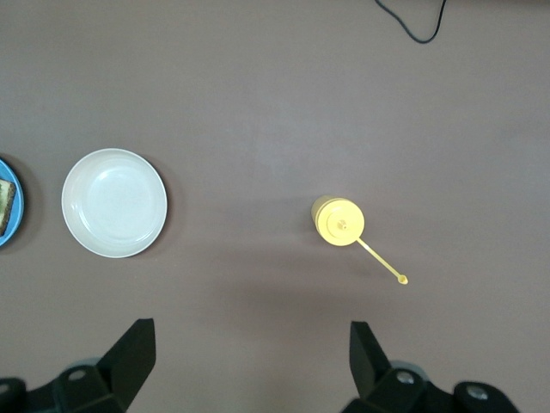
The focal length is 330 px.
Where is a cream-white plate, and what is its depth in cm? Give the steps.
Position in the image: (114, 204)
Edge pixels: (114, 148), (114, 257)
Apparent size = 257 − 148 = 109 px
True size ≈ 19.9 cm
Distance from the camera = focal length × true size / apparent size = 330 × 19.9 / 109 = 60.2 cm
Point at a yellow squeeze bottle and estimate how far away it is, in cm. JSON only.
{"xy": [337, 220], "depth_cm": 43.0}
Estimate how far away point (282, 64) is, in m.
0.590
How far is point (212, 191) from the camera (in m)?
0.612
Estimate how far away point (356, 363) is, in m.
0.137
